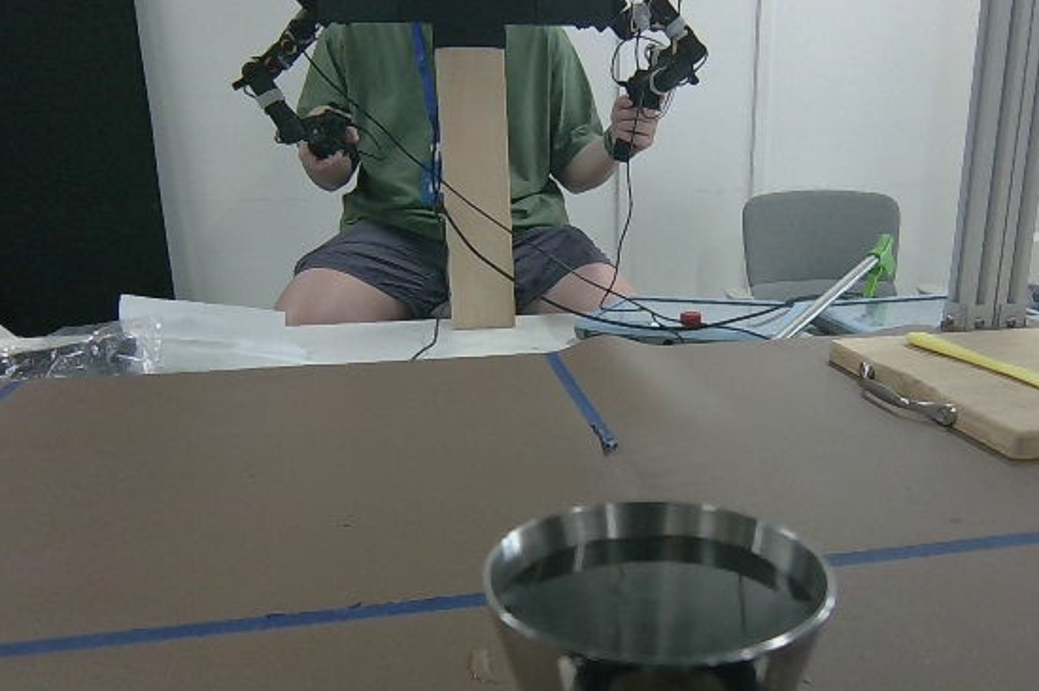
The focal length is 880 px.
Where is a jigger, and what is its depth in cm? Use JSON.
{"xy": [660, 623], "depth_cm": 14.5}
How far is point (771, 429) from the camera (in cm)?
54.0
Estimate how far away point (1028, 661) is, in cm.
30.1
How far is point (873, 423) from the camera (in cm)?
54.6
